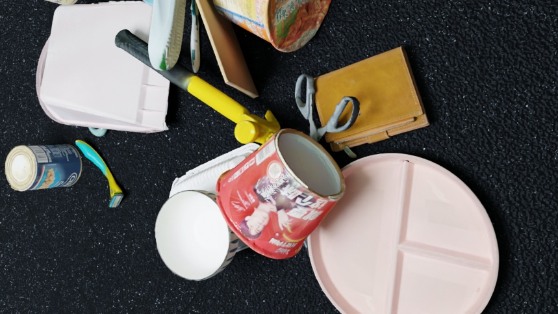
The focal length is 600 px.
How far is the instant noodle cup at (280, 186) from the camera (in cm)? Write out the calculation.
Opposite edges: (237, 236), (324, 149)
Real span ~ 15.3 cm
Span in the image = sqrt((324 - 237)**2 + (236 - 149)**2) = 123 px
Depth = focal length * real span / span in the image = 600 * 15.3 / 123 = 74.6 cm
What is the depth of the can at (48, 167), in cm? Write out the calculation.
Opposite edges: (4, 168), (82, 167)
Real span ~ 13.2 cm
Span in the image = sqrt((82 - 4)**2 + (168 - 167)**2) = 78 px
Depth = focal length * real span / span in the image = 600 * 13.2 / 78 = 101.5 cm
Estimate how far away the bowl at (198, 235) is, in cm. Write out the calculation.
Opposite edges: (171, 196), (216, 274)
Real span ~ 12.2 cm
Span in the image = sqrt((216 - 171)**2 + (274 - 196)**2) = 90 px
Depth = focal length * real span / span in the image = 600 * 12.2 / 90 = 81.3 cm
